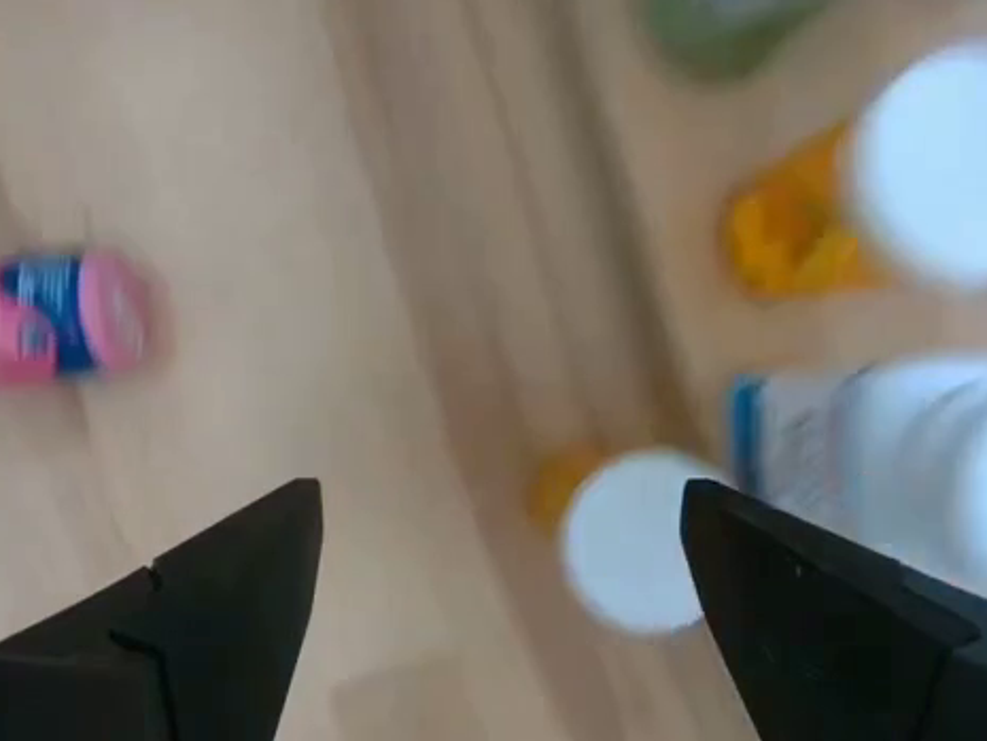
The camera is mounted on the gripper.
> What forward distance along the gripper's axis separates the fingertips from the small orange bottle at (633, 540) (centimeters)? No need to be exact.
5cm.
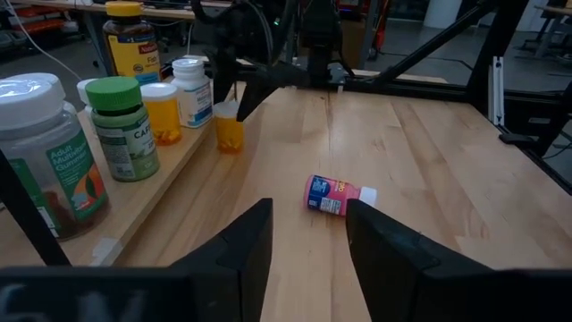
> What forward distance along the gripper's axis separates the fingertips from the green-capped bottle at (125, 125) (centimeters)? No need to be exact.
16cm.
